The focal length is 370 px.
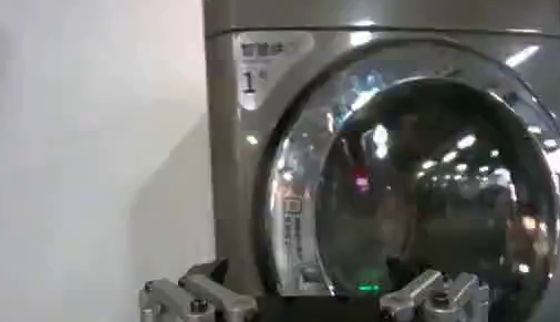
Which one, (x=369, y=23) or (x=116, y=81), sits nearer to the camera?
(x=369, y=23)

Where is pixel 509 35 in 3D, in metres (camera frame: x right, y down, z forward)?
(0.404, -0.220, 0.634)

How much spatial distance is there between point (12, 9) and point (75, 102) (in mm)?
357

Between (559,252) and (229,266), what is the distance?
0.533 m

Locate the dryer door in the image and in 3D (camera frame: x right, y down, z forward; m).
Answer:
[437,183], at (0.267, 0.037, 0.606)

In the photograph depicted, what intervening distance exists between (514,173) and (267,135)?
0.430 m

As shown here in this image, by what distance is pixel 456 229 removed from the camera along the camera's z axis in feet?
1.962

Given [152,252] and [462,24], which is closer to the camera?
[462,24]

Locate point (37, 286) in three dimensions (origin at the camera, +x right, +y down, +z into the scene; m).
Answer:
(-0.732, 0.378, 1.102)

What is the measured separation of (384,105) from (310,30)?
0.545 ft

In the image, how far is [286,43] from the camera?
1.840 feet

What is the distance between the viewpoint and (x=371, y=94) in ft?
1.876

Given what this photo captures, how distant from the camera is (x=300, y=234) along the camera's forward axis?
0.530 m

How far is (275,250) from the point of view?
20.76 inches

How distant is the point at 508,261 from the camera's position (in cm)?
60.0

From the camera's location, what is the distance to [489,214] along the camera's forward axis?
60.5cm

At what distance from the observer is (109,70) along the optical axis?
124.0 cm

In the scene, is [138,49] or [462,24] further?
[138,49]
